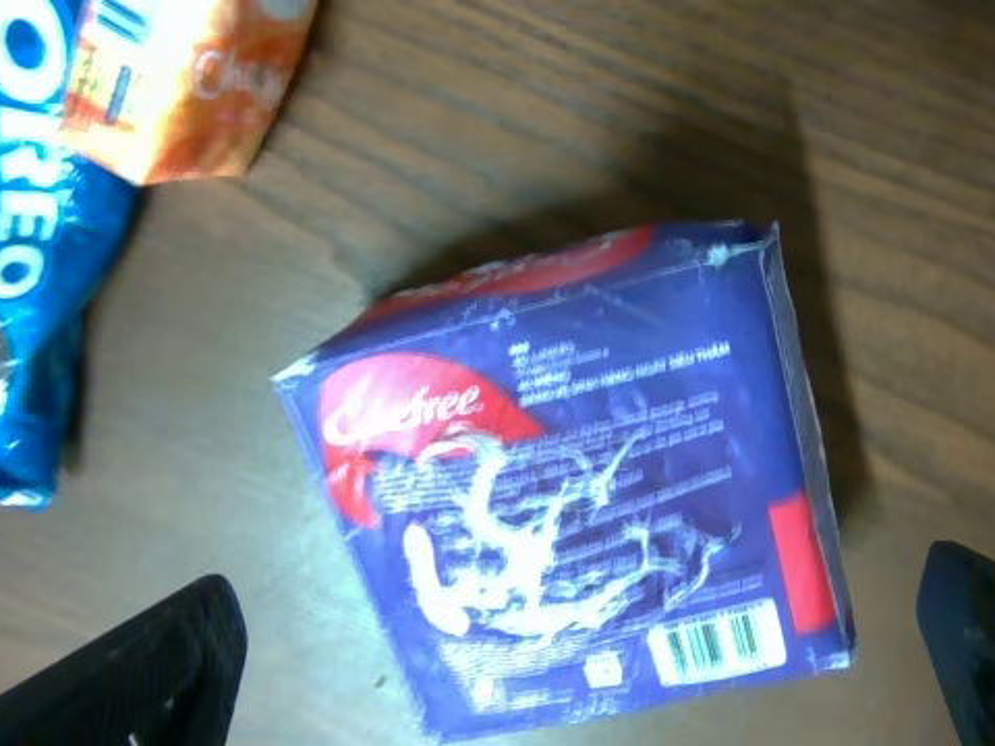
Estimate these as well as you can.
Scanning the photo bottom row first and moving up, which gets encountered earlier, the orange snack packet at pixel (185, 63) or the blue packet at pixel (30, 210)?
The blue packet
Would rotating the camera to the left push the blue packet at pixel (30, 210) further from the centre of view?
No
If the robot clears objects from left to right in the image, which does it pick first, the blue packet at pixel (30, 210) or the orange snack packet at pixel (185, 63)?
The blue packet
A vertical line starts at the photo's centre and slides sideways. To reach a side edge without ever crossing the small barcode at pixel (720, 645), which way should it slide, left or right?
Left
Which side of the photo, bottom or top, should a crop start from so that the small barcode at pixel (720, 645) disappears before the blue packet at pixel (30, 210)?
Bottom
